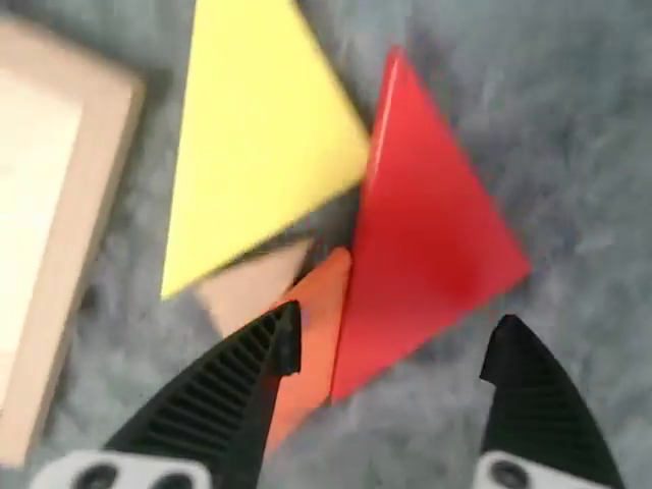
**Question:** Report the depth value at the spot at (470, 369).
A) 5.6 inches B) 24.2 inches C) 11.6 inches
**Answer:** A

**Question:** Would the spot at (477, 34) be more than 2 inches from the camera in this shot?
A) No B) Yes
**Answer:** B

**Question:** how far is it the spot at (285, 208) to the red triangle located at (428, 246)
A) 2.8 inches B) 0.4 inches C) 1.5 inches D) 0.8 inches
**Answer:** C

